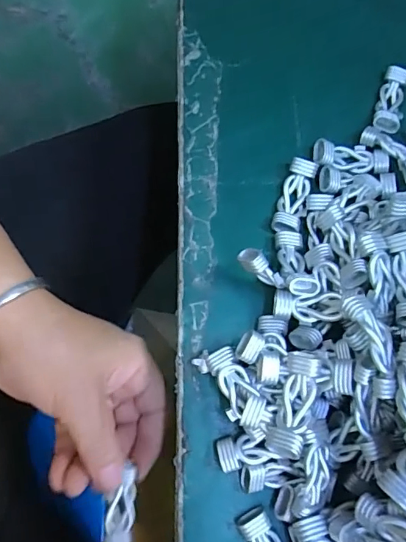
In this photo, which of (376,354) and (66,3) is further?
(66,3)

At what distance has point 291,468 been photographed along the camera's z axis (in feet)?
0.73

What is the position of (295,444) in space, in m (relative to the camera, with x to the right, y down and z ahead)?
(0.040, 0.073, 0.196)

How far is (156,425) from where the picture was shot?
0.27m

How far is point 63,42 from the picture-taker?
3.735 ft

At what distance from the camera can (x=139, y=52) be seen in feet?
3.87

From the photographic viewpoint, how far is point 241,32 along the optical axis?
11.57 inches

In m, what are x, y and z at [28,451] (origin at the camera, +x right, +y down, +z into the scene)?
(-0.158, 0.163, 0.424)

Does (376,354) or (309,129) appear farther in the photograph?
(309,129)

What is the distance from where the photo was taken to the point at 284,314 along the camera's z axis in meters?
0.23

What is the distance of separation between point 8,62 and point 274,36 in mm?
1039

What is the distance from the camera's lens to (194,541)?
0.724 feet

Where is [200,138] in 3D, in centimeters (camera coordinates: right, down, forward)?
(-0.1, -7.7, 27.3)

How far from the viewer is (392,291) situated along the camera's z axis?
221 millimetres

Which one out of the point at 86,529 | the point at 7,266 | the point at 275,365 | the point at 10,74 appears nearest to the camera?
the point at 275,365

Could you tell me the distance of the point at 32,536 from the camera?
0.40 metres

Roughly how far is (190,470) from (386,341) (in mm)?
113

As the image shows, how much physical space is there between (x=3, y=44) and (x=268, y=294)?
3.874 feet

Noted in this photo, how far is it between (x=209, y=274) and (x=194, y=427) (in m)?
0.08

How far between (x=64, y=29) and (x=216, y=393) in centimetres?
116.9

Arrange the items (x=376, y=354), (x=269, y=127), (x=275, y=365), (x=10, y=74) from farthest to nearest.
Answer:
(x=10, y=74), (x=269, y=127), (x=275, y=365), (x=376, y=354)

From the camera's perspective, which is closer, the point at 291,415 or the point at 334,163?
the point at 291,415

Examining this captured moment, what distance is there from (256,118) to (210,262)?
95 millimetres
